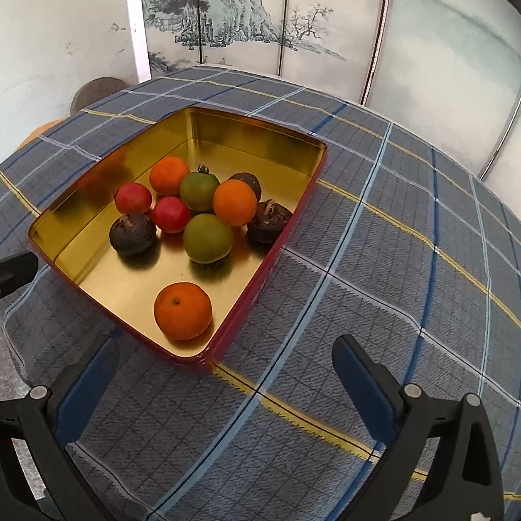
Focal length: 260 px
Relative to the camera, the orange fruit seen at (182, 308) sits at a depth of 15.0cm.
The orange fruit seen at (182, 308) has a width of 3.7cm.
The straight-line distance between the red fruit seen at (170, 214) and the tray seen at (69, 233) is 10.3cm.
